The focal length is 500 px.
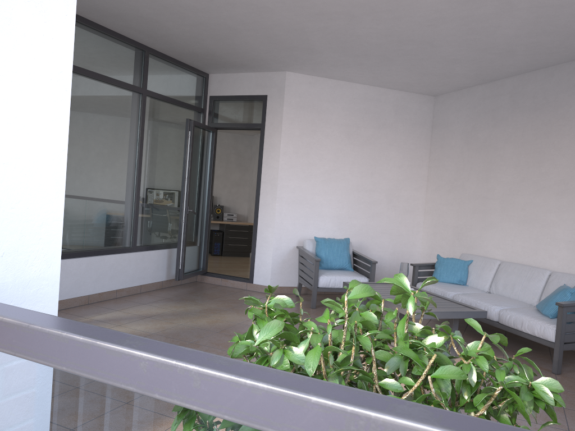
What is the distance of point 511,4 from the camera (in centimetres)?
382

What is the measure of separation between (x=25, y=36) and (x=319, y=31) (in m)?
4.09

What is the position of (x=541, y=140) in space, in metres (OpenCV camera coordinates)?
(2.75, -0.82, 5.39)

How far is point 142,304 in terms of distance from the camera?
5.42m

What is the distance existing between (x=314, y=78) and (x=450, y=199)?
244 cm

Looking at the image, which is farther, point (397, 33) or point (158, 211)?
point (158, 211)

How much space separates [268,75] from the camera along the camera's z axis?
6.53 metres

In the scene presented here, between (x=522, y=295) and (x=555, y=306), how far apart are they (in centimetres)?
74

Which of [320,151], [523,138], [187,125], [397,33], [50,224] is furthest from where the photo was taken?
[320,151]

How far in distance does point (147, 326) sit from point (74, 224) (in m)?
1.36

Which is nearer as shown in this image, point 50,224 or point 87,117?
point 50,224

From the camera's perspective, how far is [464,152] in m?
6.53

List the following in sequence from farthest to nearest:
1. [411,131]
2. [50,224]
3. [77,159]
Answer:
[411,131] → [77,159] → [50,224]

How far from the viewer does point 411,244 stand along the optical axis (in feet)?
23.7

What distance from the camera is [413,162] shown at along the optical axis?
7.16 metres

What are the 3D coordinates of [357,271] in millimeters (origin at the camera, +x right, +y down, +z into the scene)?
(920, 729, 6500)

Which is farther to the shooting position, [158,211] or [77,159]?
[158,211]

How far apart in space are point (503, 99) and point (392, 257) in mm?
2555

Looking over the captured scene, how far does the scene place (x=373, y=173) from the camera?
22.8ft

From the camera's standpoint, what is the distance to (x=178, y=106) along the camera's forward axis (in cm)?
641

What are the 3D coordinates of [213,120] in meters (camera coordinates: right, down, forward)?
(-1.02, -1.31, 6.91)

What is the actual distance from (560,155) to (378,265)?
2.79 meters

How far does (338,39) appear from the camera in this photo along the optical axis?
497cm
